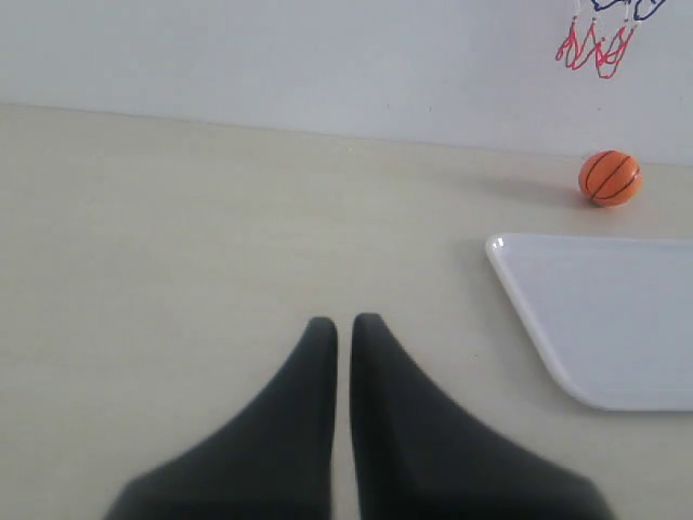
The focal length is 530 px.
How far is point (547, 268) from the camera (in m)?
0.48
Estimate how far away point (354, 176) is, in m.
0.61
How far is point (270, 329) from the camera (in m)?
0.39
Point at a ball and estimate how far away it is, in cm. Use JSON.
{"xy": [610, 177], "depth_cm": 57.6}
